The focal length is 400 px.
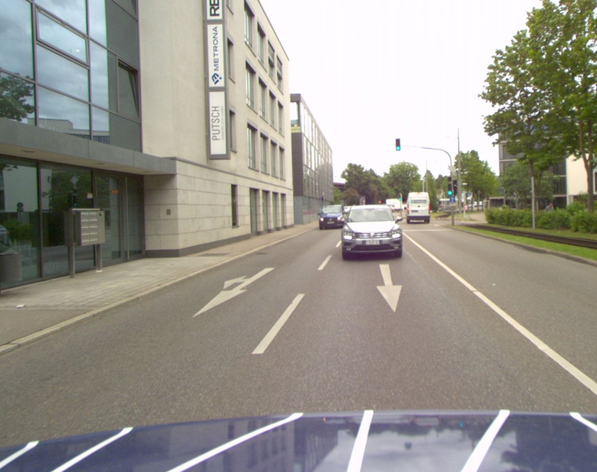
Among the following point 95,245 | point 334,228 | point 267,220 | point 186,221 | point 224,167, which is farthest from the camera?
point 334,228

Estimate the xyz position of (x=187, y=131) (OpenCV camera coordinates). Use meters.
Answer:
(-3.80, -3.77, 15.06)

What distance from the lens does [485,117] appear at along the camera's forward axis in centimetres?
2636

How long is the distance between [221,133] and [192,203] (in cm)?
319

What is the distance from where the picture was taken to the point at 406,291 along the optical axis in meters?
7.93

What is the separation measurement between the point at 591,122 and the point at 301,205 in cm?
2867

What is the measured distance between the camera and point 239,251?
16.5 m

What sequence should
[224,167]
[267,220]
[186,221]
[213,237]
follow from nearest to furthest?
[186,221]
[213,237]
[224,167]
[267,220]

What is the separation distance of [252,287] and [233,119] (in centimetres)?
1308

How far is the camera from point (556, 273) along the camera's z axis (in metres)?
9.18

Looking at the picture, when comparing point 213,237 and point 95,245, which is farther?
point 213,237

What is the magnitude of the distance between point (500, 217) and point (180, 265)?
926 inches

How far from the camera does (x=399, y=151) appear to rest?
28.2 metres

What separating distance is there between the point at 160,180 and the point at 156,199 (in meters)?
0.65

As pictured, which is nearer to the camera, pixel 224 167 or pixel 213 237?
pixel 213 237

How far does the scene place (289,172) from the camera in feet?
109

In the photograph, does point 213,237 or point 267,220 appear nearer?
point 213,237

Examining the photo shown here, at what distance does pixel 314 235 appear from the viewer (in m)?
25.2

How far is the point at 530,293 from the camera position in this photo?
7.19 m

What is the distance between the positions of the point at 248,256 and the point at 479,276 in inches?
329

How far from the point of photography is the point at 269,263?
13219 mm

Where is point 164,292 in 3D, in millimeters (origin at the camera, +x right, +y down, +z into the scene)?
(-2715, 1160, 9239)

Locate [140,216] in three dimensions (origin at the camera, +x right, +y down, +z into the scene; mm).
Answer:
(-5217, -718, 14990)
